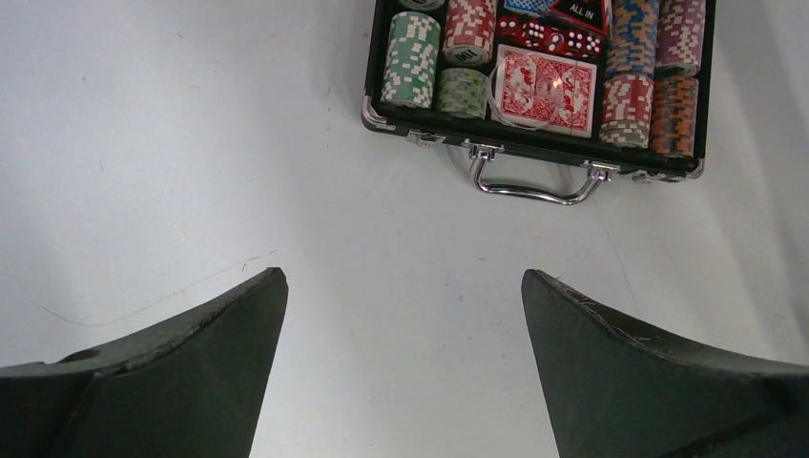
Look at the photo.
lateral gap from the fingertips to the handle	6.1 cm right
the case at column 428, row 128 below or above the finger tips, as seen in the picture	above
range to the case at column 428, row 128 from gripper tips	18.7 cm
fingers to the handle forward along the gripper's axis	17.0 cm
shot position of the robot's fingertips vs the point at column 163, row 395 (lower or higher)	higher
